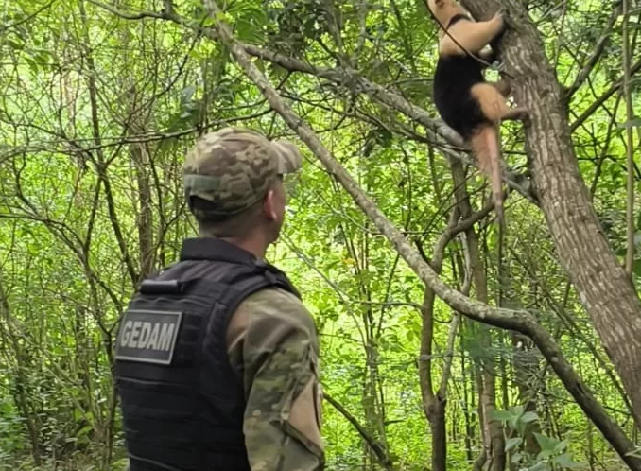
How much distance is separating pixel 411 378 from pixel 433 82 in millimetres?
3989

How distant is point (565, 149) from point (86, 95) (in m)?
3.90

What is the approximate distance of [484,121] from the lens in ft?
11.5

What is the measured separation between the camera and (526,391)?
484 cm

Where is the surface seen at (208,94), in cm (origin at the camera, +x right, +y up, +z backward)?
(-54, 69, -368)

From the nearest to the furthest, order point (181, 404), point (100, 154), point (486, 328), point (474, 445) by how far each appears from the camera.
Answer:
point (181, 404), point (486, 328), point (100, 154), point (474, 445)

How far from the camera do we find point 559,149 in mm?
2397

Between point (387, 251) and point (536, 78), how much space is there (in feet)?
14.5

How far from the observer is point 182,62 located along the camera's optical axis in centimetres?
451

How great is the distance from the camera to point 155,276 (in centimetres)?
166

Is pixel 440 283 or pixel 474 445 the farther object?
pixel 474 445

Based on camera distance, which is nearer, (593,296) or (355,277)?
(593,296)

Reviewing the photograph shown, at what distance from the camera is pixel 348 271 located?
6977 mm

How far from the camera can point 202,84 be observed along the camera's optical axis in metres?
4.13

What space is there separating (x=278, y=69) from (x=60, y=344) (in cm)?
325

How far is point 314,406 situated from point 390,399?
693 centimetres

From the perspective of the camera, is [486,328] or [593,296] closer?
[593,296]

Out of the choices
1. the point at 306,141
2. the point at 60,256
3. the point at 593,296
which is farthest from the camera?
the point at 60,256

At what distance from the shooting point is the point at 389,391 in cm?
811

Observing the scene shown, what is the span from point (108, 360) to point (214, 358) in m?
4.72

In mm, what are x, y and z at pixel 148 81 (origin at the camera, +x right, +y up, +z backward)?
(-1081, 968, -4774)

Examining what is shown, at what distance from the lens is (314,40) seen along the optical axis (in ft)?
13.2

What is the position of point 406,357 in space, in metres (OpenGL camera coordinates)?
(0.85, -1.22, -7.56)
